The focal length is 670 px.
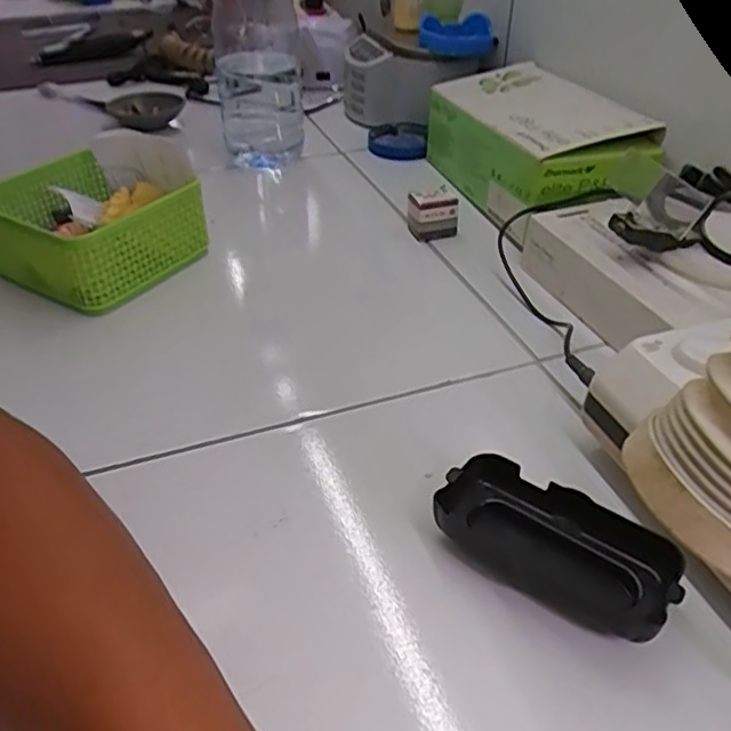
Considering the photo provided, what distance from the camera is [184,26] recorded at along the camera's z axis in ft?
4.015

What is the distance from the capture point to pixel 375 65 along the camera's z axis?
77.3cm

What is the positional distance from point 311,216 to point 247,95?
0.145m

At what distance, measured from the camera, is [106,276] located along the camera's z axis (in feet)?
1.589

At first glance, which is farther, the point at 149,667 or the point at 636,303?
the point at 636,303

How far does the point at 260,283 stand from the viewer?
80.1cm

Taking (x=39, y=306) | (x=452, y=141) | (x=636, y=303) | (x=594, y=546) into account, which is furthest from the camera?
(x=452, y=141)

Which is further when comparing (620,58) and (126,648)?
(620,58)

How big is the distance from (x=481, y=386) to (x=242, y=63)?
1.414ft

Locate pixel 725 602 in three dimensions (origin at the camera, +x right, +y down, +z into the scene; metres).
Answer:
(0.154, 0.101, 0.289)

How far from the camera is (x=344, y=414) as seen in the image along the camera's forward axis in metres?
0.413

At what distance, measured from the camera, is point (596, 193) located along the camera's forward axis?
0.548 m

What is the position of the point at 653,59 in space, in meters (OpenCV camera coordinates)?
(0.298, -0.315, 0.696)

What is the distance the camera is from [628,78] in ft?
2.286

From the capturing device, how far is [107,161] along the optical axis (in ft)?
1.921

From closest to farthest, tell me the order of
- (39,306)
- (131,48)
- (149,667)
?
1. (149,667)
2. (39,306)
3. (131,48)

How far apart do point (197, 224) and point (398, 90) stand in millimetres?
340

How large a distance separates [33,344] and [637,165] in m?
0.504

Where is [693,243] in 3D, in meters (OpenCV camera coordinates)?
(0.226, -0.084, 0.465)

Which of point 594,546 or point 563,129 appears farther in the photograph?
point 563,129

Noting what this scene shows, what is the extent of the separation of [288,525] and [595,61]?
0.625 m

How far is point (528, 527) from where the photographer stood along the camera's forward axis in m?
0.348

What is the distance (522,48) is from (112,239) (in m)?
0.526
